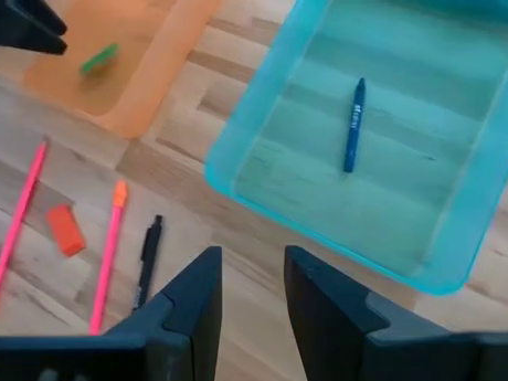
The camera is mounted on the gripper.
(1) Suppose the image is cut in two down the middle and only the right piece is saved. Is the green eraser in the saved piece?
Solution: no
(2) Where, right or left, would the green eraser be in a top-bottom flipped copy of the picture?
Solution: left
